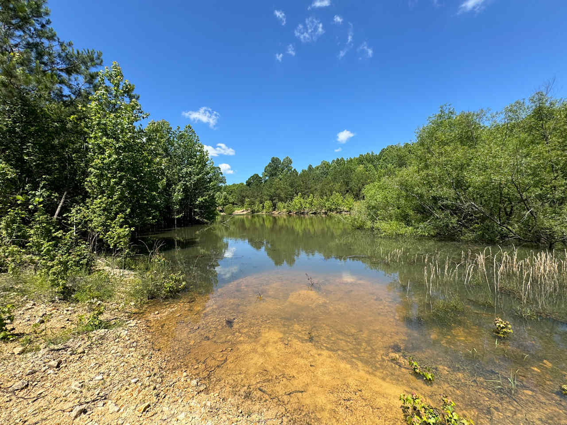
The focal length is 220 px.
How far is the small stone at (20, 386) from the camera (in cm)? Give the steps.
Edge pixels: (10, 389), (28, 382)
True size ≈ 28.0 cm
Apparent size = √((28 − 10)² + (389 − 382)²) = 19 px
Depth = focal length × true size / apparent size = 220 × 28.0 / 19 = 324.2 cm
